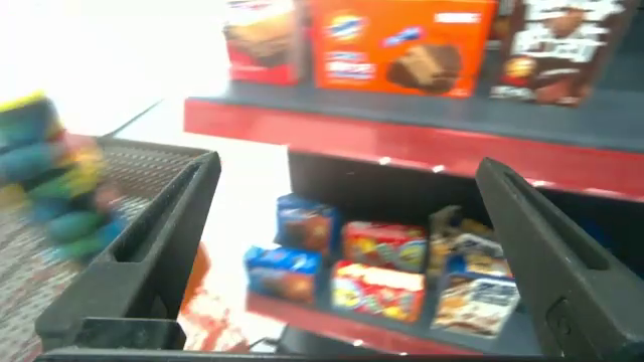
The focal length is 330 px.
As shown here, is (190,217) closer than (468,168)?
Yes

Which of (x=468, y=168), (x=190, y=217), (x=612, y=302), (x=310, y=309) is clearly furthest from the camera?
(x=310, y=309)

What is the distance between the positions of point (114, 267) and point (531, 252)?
10.8 centimetres

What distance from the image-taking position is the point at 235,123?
0.29m

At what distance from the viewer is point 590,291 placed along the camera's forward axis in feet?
0.23

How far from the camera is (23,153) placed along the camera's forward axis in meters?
0.18

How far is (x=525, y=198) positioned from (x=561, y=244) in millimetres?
21

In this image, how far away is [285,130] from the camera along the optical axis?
0.933ft

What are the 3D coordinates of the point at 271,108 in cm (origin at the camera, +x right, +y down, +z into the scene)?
(-4.3, -6.8, 28.5)

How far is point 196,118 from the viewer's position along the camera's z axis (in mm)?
298

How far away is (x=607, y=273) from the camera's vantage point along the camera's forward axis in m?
0.08

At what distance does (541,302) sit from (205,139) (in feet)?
0.91

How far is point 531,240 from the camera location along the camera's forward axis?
92 millimetres

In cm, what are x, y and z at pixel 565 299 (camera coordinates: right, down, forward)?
(5.9, 2.7, 7.9)

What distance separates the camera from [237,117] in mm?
291

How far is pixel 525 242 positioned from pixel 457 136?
173 millimetres

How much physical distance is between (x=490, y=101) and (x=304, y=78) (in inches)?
6.67

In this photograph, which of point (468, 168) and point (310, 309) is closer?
point (468, 168)

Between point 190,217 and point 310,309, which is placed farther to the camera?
point 310,309

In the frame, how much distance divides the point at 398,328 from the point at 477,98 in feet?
1.01

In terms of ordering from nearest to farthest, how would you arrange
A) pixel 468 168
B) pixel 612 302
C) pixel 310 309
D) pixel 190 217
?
pixel 612 302, pixel 190 217, pixel 468 168, pixel 310 309

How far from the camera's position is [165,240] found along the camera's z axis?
8.3 cm

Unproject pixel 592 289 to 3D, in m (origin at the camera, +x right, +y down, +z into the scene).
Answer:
(0.060, 0.023, 0.072)
